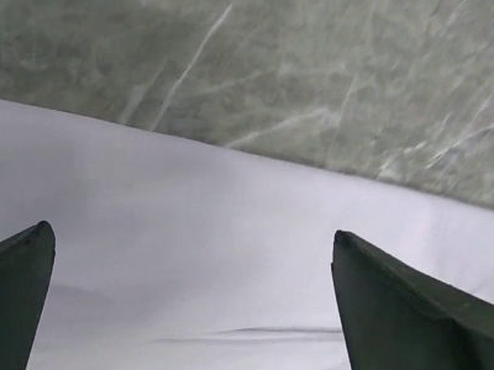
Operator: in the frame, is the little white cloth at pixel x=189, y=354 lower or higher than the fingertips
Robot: The little white cloth at pixel x=189, y=354 is lower in the frame.
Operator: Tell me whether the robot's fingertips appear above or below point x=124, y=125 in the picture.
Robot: The robot's fingertips appear below point x=124, y=125 in the picture.
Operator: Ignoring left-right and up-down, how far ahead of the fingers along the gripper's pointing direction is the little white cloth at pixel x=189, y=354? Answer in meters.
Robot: Only counting the approach direction, the little white cloth is forward of the fingertip plane by 0.015 meters.
